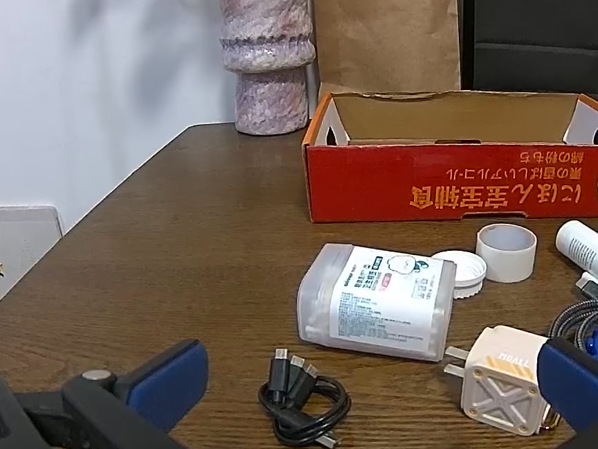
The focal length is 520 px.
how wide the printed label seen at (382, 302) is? Around 2.2 inches across.
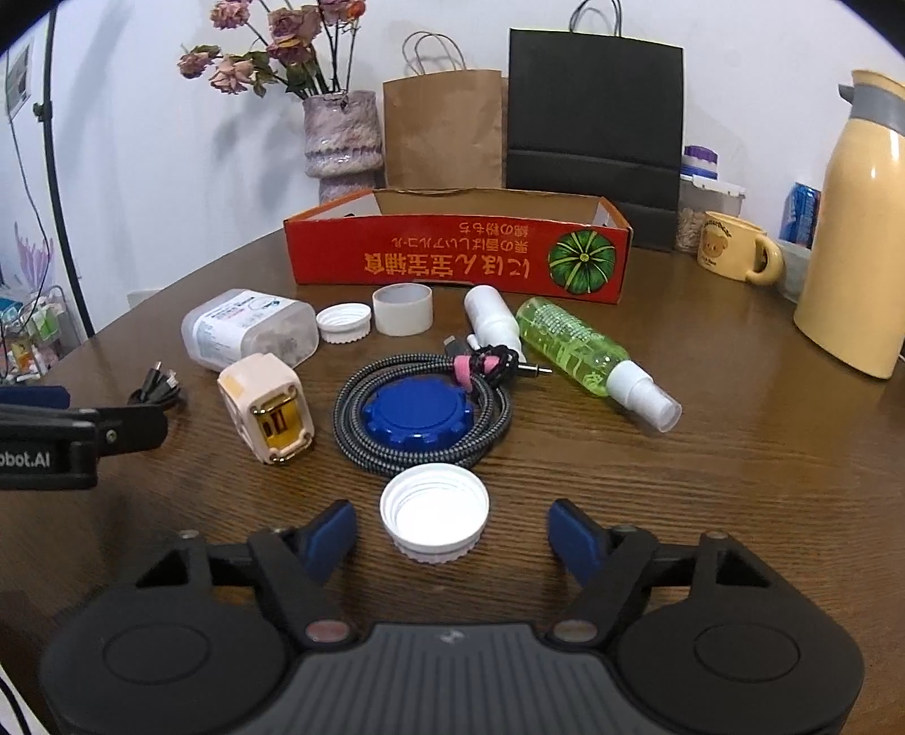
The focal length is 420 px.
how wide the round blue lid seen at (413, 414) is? Around 2.1 inches across.
